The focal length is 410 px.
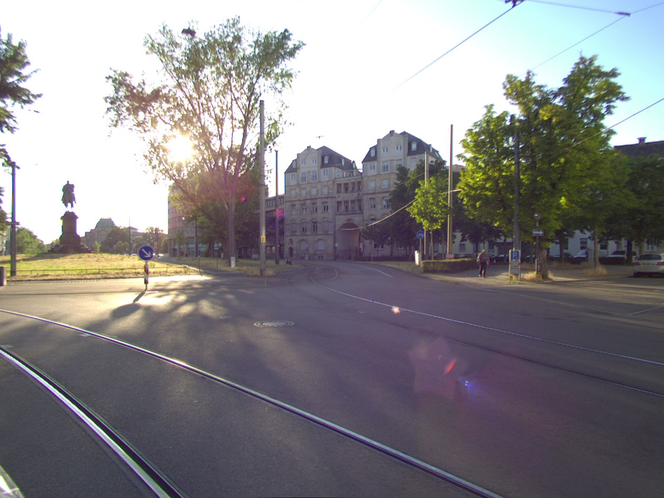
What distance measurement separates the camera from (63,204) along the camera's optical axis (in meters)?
59.5

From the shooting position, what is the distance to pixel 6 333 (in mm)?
6931

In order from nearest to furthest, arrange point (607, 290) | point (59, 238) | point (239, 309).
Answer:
1. point (239, 309)
2. point (607, 290)
3. point (59, 238)

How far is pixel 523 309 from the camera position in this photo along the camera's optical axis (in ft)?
34.9

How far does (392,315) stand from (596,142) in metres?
17.7

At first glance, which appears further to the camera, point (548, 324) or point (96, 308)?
point (96, 308)

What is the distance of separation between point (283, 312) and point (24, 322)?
5.36 metres

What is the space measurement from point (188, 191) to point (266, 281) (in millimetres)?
29360

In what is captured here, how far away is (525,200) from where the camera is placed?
2432cm

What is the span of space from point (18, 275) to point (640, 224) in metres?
44.0

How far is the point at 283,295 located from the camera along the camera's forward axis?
547 inches

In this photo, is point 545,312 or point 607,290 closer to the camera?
point 545,312

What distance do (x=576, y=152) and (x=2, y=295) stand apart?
24.6 metres

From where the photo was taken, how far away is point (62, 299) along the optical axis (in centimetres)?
1233

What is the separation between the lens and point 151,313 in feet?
30.6

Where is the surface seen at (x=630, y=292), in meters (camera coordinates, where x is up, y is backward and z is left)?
(-1.48, -15.11, -10.33)

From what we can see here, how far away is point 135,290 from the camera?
15099 millimetres

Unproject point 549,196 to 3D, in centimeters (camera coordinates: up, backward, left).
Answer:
(269, -2249, -1137)

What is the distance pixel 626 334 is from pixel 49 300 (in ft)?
46.9

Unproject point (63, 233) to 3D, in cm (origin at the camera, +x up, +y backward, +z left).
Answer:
(212, -5687, 3846)

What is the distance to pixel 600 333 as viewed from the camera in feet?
24.7

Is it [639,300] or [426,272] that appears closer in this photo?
[639,300]

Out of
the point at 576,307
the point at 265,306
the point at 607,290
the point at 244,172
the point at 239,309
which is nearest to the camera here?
the point at 239,309
